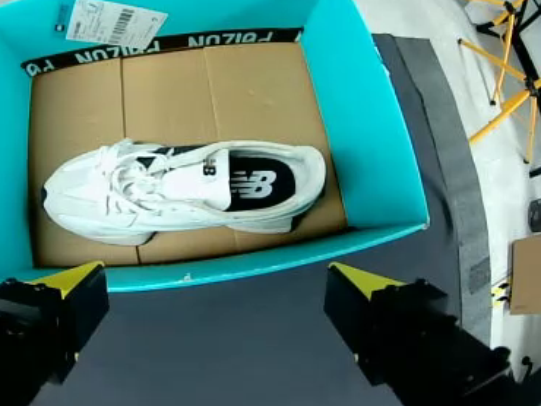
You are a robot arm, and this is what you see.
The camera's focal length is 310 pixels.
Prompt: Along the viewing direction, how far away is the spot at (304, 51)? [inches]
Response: Approximately 15.4 inches.

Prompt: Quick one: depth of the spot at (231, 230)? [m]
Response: Approximately 0.345 meters.

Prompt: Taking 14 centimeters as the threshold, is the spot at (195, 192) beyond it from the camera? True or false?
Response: true

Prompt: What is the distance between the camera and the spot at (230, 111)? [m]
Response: It's roughly 0.368 meters from the lens.

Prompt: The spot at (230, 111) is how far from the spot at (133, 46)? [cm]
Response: approx 15.2 centimeters

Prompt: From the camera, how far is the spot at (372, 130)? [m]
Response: It's 0.292 meters away.

